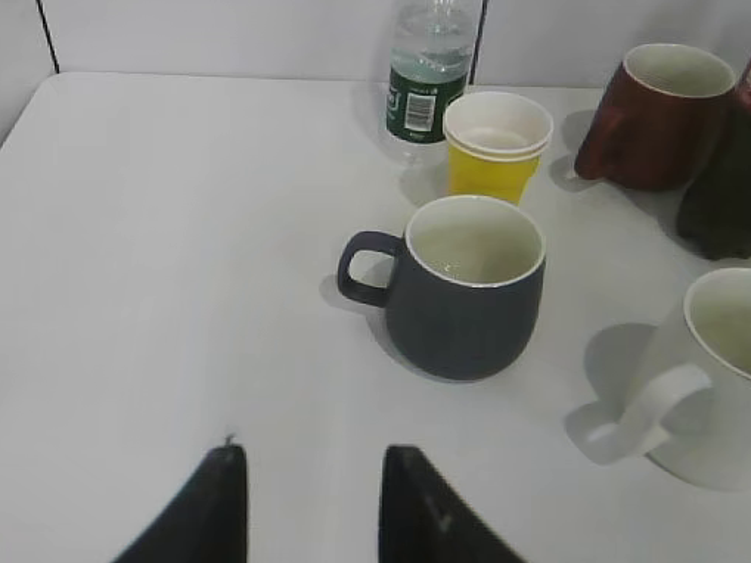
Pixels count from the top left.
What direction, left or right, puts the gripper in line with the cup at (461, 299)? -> Right.
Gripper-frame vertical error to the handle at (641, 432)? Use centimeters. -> 11.9 cm down.
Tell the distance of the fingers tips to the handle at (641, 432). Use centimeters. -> 30.9 cm.
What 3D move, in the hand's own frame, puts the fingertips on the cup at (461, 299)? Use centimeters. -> 8.6 cm right, then 6.4 cm down, then 27.4 cm forward.
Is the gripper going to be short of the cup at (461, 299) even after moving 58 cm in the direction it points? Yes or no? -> No.
